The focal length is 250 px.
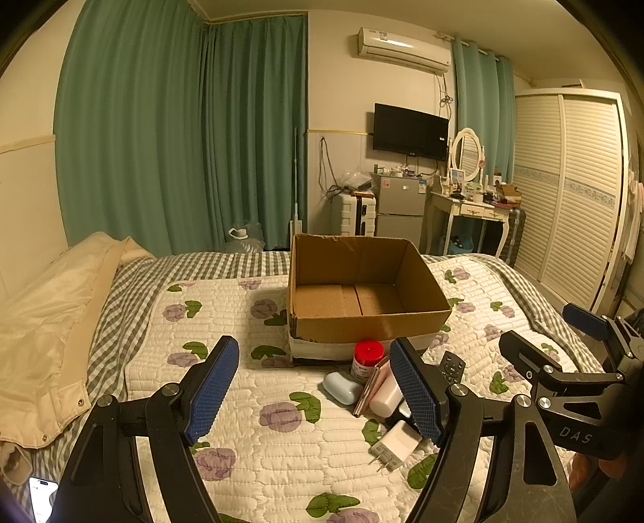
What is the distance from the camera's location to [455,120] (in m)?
1.58

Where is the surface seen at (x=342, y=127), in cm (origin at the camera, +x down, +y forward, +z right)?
(-115.0, 171.7, 23.0)

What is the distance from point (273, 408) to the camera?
23.9 cm

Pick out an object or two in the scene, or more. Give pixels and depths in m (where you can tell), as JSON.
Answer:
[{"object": "cream duvet", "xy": [44, 322]}, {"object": "pale blue case", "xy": [342, 387], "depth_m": 0.262}, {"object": "empty cardboard box", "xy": [362, 326], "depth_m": 0.271}, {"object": "red-capped bottle", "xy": [367, 357], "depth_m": 0.267}, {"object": "phone", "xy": [40, 497]}]

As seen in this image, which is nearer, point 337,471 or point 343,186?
point 337,471

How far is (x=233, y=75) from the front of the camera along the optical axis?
1.38 m

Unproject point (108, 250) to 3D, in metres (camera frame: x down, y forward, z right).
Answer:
(-0.056, 0.480, -0.532)

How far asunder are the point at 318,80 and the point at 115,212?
169.0 centimetres

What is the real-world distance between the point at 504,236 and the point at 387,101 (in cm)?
147.4

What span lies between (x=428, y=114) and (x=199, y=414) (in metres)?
2.25

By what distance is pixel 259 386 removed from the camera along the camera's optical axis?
10.51 inches

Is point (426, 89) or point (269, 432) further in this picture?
point (426, 89)

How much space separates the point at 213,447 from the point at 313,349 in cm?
16.6

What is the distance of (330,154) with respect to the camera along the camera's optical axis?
1.84 meters

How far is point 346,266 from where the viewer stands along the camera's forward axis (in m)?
0.44

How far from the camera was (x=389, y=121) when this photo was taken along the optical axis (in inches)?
64.54

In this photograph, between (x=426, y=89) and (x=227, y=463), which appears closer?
(x=227, y=463)

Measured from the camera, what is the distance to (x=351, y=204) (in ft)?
5.51
